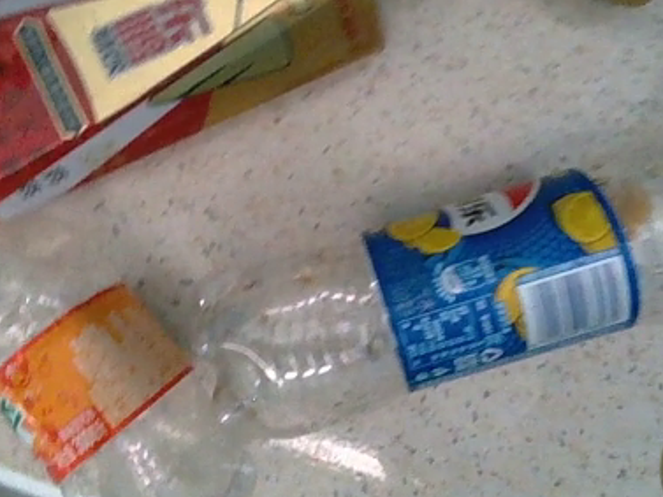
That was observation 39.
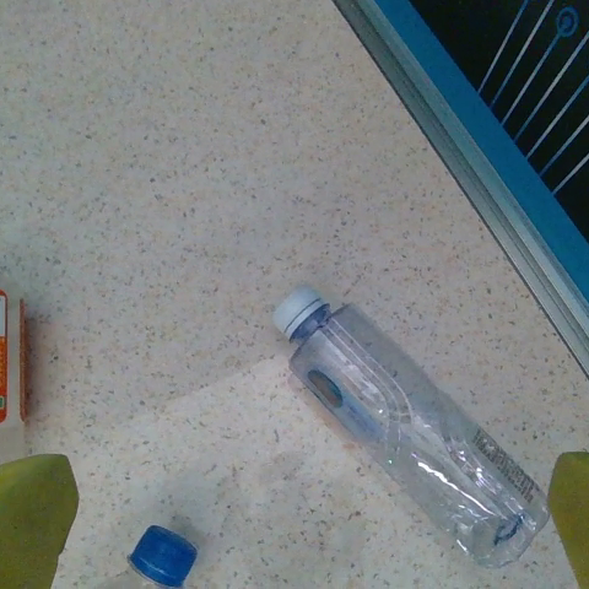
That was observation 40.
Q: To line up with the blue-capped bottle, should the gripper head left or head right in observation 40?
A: right
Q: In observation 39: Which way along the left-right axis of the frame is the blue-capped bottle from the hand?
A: right
